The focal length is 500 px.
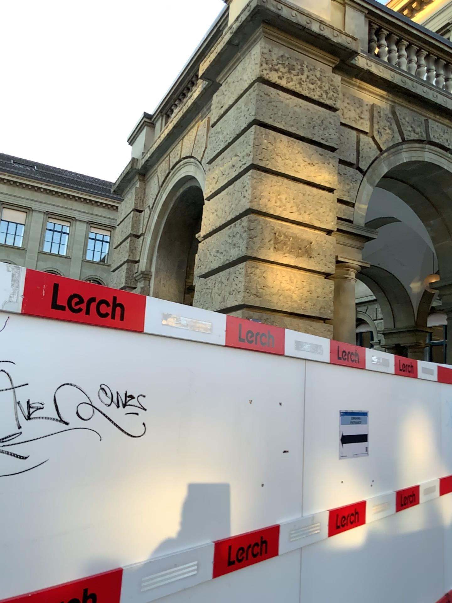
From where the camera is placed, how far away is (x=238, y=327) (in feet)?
7.99

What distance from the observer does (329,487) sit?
304cm

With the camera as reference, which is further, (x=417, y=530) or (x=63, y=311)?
(x=417, y=530)

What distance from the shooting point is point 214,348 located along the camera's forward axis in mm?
2293

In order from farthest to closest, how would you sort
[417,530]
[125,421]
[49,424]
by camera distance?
[417,530] → [125,421] → [49,424]

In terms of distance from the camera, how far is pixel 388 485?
3.71 meters

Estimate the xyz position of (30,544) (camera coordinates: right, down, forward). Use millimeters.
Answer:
(-612, 784, 1572)

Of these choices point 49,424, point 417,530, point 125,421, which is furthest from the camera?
point 417,530

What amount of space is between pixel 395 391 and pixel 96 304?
111 inches

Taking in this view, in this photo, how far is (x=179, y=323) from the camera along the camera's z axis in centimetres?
214

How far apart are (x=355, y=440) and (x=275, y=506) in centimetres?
96

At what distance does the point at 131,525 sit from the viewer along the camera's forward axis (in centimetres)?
188

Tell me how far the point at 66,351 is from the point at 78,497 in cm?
50

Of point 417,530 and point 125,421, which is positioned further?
point 417,530

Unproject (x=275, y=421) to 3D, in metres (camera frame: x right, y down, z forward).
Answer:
(0.27, 0.67, 2.64)

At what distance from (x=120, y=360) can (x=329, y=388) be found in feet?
5.41

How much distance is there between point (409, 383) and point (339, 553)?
158cm

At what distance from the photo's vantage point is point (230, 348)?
240cm

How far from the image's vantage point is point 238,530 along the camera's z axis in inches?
93.2

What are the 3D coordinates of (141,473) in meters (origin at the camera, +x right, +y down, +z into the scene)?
(-0.32, 0.69, 1.93)

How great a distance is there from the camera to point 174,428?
2084 mm

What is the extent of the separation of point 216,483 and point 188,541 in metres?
0.27
